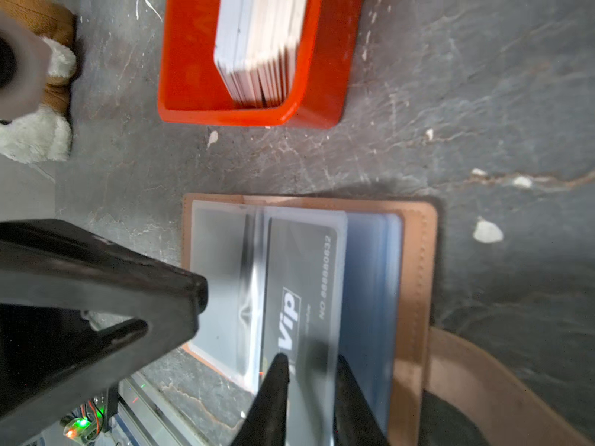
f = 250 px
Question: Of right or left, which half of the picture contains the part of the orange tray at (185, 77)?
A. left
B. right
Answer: A

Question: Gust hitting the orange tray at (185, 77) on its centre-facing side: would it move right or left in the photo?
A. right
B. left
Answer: B

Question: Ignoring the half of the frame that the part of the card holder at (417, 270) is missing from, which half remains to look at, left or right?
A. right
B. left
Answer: A

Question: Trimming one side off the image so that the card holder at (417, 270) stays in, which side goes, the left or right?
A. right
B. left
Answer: B

